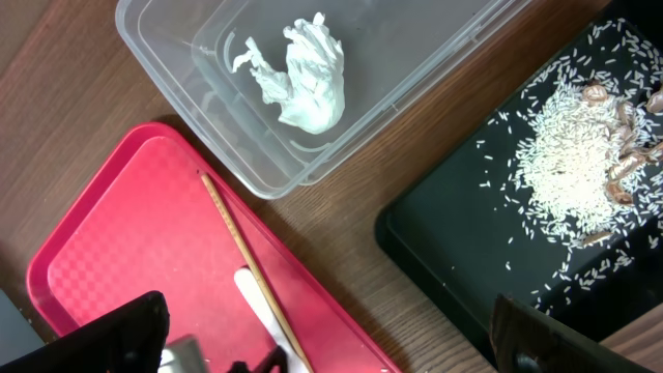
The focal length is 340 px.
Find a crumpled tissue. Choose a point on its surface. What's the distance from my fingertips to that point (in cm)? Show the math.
Where the fingertips would meet: at (327, 308), depth ≈ 9.5 cm
Crumpled tissue: at (300, 77), depth ≈ 28.2 cm
Ahead = object depth - fingertip depth = 28.2 - 9.5 = 18.7 cm
Right of the fingertips ≈ -2.3 cm
Down from the fingertips ≈ -12.6 cm
Straight-line distance = sqrt(ahead^2 + right^2 + down^2) = sqrt(18.7^2 + (-2.3)^2 + (-12.6)^2) = 22.7 cm
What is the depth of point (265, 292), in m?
0.349
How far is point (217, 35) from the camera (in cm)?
33.0
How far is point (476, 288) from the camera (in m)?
0.310
